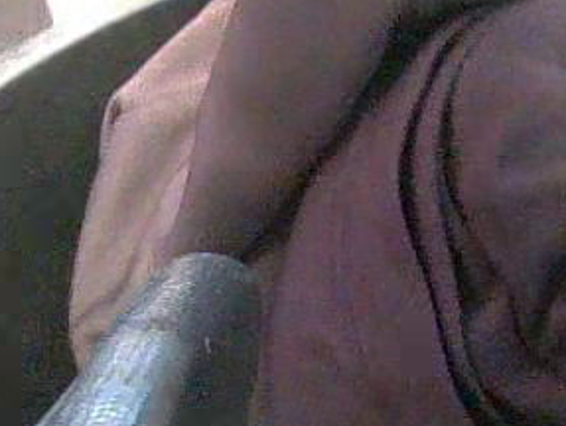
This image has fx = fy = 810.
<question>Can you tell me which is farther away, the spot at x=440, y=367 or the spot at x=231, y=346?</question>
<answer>The spot at x=440, y=367 sits farther back.</answer>
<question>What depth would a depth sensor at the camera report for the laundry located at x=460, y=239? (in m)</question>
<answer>The laundry located at x=460, y=239 sits about 0.118m away.</answer>
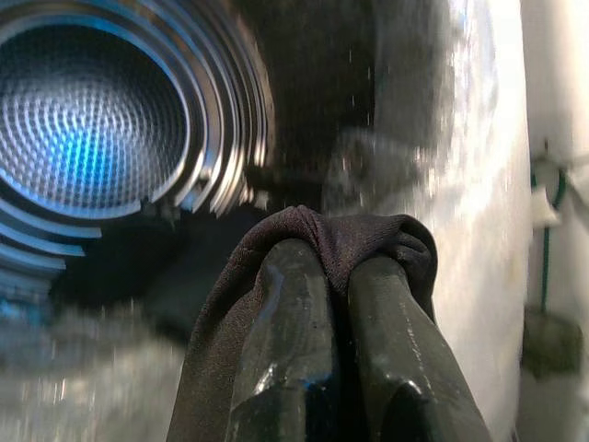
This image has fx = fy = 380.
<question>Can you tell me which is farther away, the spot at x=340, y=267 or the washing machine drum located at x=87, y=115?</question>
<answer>The washing machine drum located at x=87, y=115 sits farther back.</answer>
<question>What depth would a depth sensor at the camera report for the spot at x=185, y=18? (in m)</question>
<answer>The spot at x=185, y=18 sits about 0.650m away.</answer>
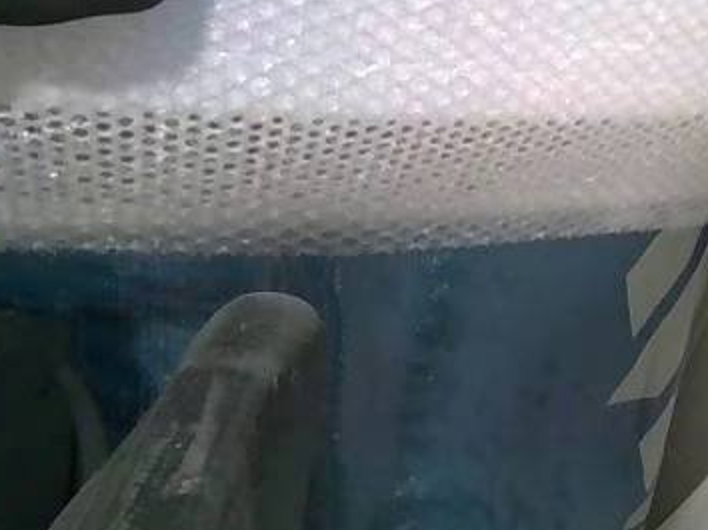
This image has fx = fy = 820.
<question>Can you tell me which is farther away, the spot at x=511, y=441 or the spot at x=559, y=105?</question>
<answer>The spot at x=511, y=441 sits farther back.</answer>
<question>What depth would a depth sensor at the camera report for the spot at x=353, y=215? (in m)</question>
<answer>The spot at x=353, y=215 sits about 0.362m away.</answer>
